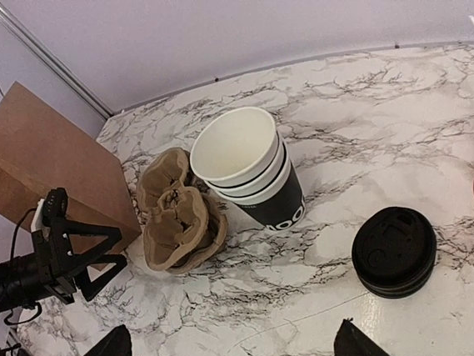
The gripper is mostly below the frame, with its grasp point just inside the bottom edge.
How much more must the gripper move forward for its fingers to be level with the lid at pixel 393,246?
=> 13.1 cm
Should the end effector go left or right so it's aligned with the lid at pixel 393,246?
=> Right
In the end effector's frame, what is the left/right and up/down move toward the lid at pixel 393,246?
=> 15.2 cm to the right, then 5.7 cm down
